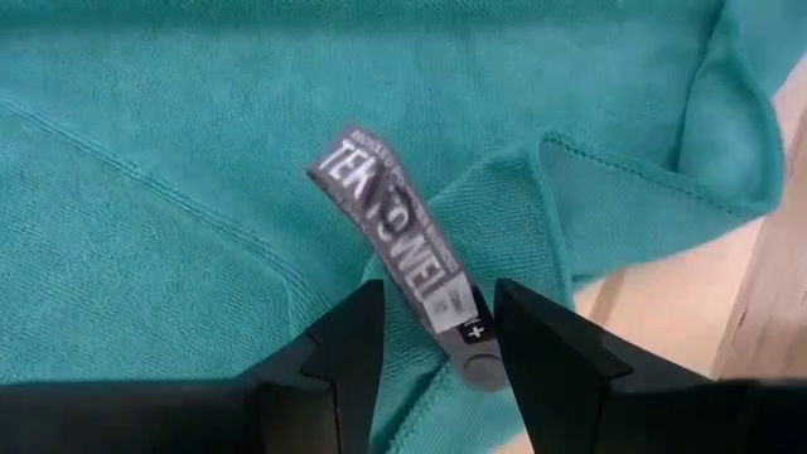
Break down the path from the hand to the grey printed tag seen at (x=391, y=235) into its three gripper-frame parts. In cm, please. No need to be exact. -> left: 1cm; up: 2cm; forward: 0cm
